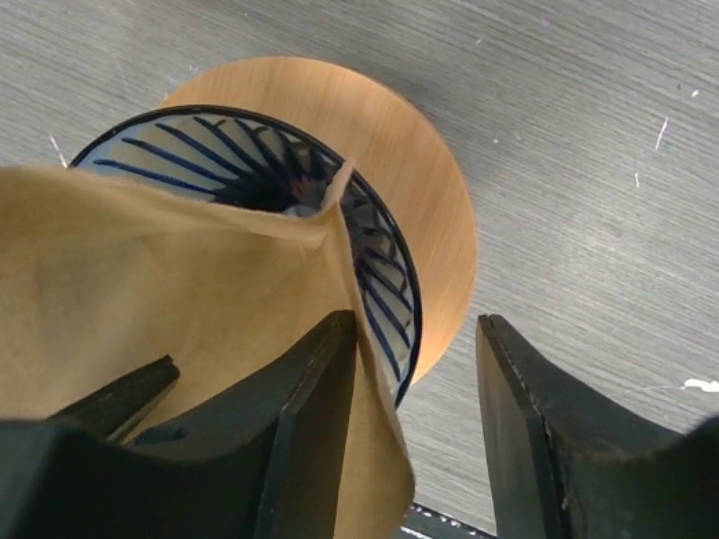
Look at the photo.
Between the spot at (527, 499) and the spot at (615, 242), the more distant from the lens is the spot at (615, 242).
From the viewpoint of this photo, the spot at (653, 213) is 12 inches away.
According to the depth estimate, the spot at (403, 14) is 12 inches from the camera.
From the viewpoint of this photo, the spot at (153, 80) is 13 inches away.
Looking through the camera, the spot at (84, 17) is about 13 inches away.
